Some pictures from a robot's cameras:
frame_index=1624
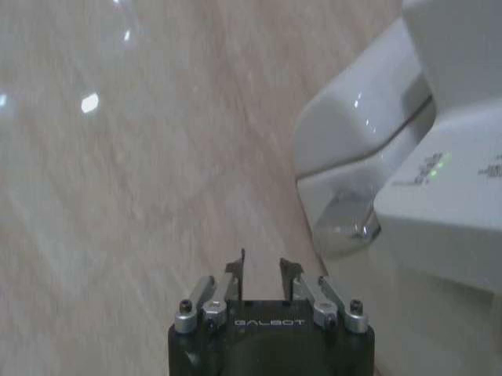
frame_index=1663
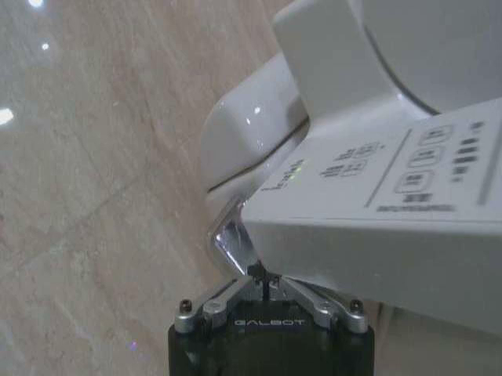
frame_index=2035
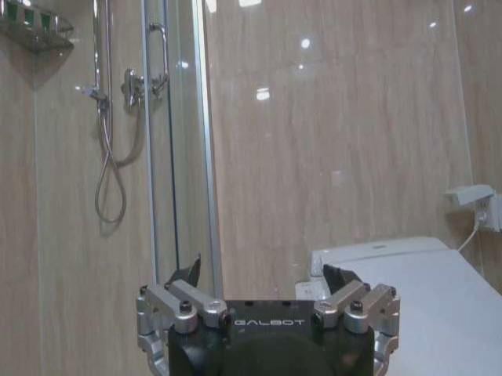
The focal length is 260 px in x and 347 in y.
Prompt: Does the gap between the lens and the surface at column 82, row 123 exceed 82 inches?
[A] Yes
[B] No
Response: [B]

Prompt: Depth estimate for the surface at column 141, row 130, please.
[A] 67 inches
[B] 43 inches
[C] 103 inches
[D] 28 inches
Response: [B]

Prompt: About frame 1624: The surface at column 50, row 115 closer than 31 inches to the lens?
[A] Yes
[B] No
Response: [A]

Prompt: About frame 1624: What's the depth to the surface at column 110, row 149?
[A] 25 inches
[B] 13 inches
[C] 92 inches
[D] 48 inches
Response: [B]

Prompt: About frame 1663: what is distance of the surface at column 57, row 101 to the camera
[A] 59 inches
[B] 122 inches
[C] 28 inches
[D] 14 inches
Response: [D]

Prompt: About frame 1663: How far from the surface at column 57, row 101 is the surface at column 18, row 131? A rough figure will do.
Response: 2 inches

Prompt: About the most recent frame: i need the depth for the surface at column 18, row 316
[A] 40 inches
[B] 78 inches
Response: [A]

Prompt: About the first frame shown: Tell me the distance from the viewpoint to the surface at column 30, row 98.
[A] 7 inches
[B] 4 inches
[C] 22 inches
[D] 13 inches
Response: [D]

